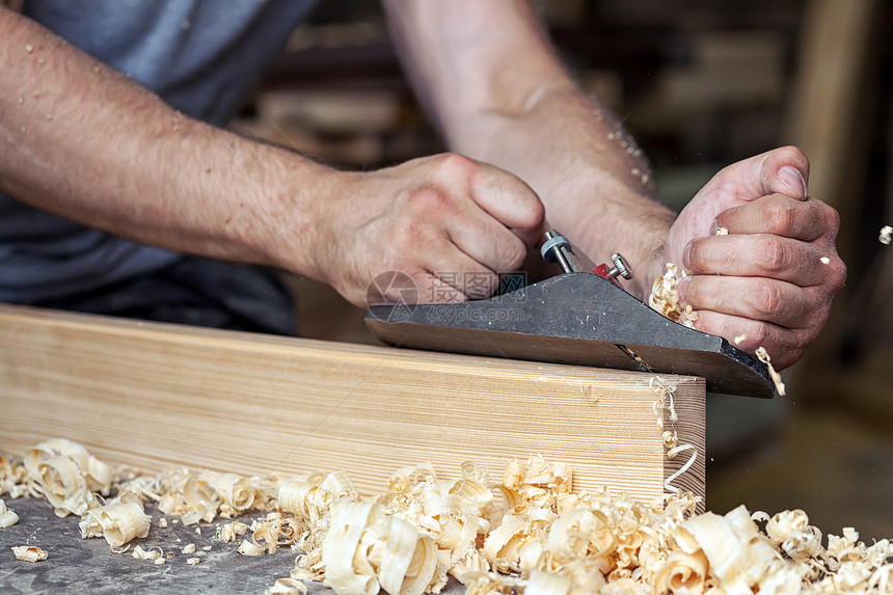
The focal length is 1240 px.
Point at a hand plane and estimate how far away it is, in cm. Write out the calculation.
Position in the image: (574, 327)
Endpoints: (372, 305), (764, 364)
Apparent span = sqrt((764 - 372)^2 + (364 - 305)^2) = 396 px
True span: about 19.0 cm
Depth = focal length * true span / apparent span = 1240 * 19.0 / 396 = 59.5 cm
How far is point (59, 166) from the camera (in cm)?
70.1
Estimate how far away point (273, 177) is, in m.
0.698
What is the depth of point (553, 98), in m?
0.843
